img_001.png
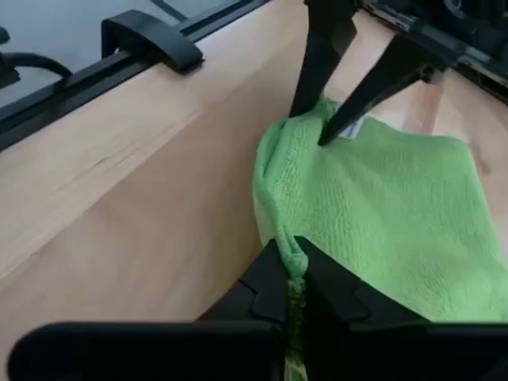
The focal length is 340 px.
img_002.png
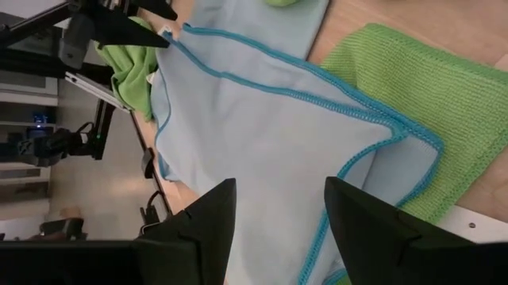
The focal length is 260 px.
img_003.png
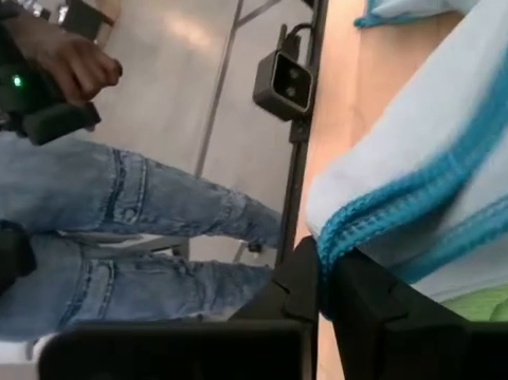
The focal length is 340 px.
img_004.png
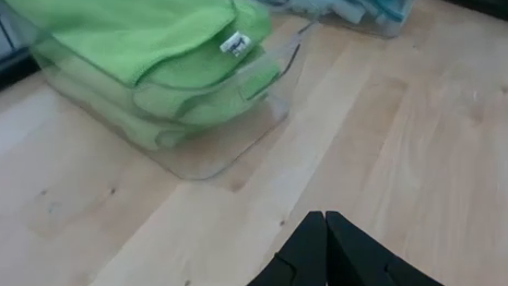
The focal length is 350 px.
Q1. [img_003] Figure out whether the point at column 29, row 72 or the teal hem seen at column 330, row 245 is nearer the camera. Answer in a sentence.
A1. That's the teal hem seen at column 330, row 245.

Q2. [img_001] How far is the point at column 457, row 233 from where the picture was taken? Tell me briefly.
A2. Close to 20.1 cm.

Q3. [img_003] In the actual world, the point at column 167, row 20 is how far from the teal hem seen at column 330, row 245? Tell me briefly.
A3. Looks like 393.6 cm.

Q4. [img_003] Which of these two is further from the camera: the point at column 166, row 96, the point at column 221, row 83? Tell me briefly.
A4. The point at column 166, row 96, I'd say.

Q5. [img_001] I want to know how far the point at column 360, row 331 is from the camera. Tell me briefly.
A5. Roughly 5.3 cm.

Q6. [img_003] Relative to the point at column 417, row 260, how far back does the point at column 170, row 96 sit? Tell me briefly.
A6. Approximately 283.4 cm.

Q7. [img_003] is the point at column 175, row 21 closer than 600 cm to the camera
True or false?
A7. true

